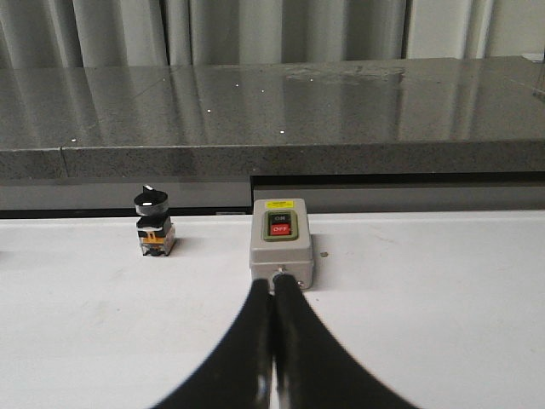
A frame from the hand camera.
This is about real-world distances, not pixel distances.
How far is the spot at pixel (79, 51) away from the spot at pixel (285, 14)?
That's roughly 52.3 centimetres.

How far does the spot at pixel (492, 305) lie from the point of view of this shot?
Somewhere near 37.3 centimetres.

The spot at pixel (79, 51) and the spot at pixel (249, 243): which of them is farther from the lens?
I'd go with the spot at pixel (79, 51).

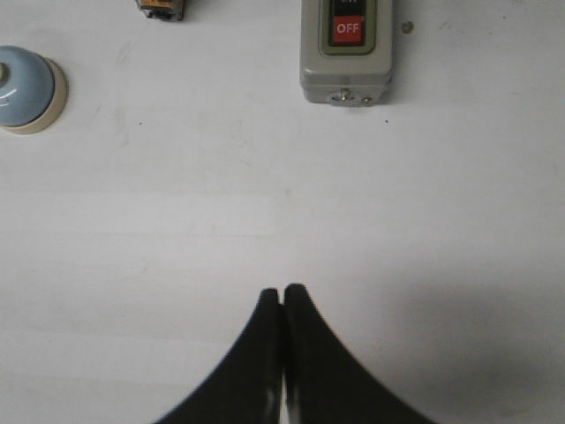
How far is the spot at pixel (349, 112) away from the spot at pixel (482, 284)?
That's roughly 14.9 centimetres.

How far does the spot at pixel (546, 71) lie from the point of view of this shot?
Somewhere near 31.2 centimetres.

